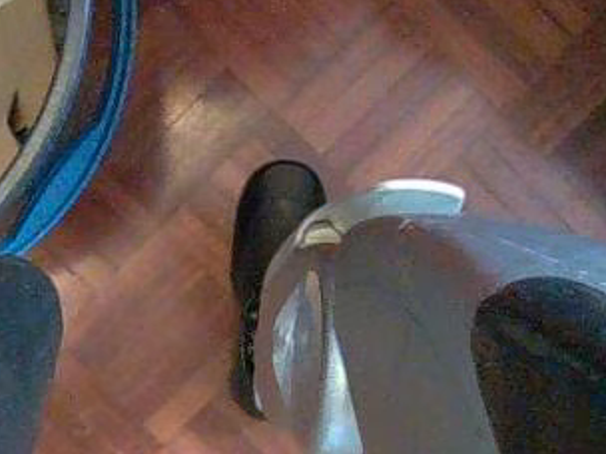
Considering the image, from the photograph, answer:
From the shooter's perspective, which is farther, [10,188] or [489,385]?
[10,188]

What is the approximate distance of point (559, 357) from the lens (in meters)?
0.084

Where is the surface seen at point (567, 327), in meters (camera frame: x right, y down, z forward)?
(0.027, 0.011, 0.086)

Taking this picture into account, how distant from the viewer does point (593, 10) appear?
0.642 metres

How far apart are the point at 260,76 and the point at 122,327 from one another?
220mm

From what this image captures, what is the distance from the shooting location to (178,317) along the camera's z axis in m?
0.615

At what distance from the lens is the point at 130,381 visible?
0.610 metres

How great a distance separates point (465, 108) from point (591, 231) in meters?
0.137

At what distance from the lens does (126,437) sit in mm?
610

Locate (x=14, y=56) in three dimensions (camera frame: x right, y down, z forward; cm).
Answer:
(-16.3, -9.6, 44.1)

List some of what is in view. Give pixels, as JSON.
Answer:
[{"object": "round dark bin", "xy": [92, 10]}]

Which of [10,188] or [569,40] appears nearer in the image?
[10,188]

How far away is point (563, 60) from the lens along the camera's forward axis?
64.1 centimetres

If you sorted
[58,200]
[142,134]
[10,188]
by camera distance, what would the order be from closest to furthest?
1. [10,188]
2. [58,200]
3. [142,134]

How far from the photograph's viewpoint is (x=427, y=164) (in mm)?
631

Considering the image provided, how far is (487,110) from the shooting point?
63.6 centimetres

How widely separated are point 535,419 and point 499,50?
57.9 cm

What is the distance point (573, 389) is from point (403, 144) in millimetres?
555
